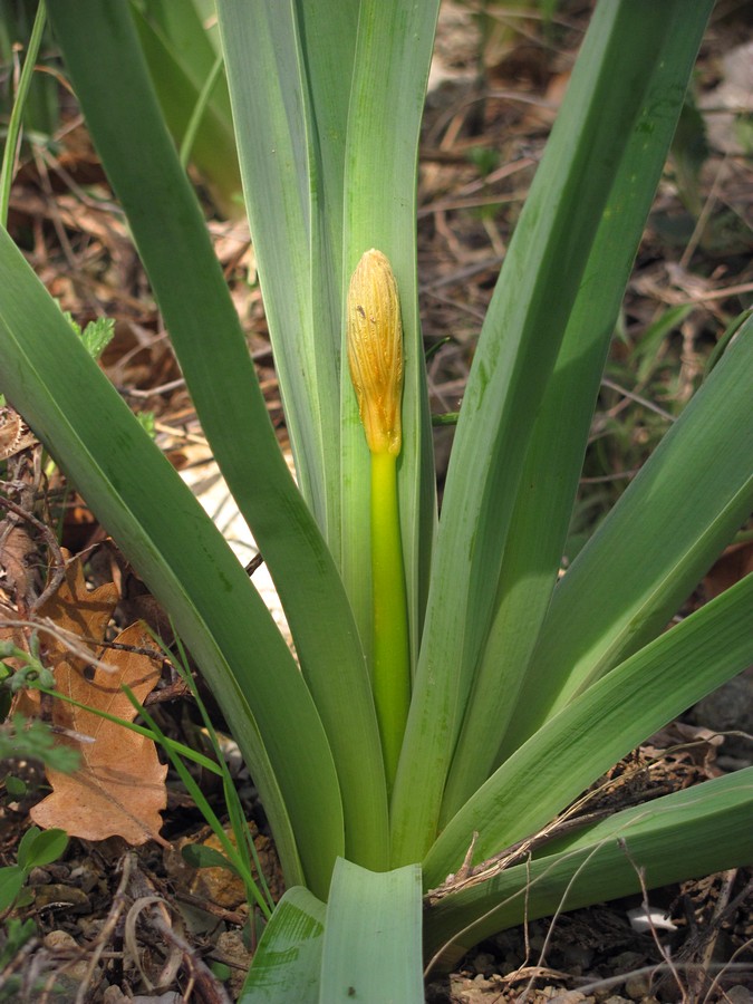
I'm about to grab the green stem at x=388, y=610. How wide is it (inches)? 0.3 inches
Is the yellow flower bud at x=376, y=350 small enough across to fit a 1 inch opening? Yes
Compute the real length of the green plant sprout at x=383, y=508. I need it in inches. close to 5.2 inches
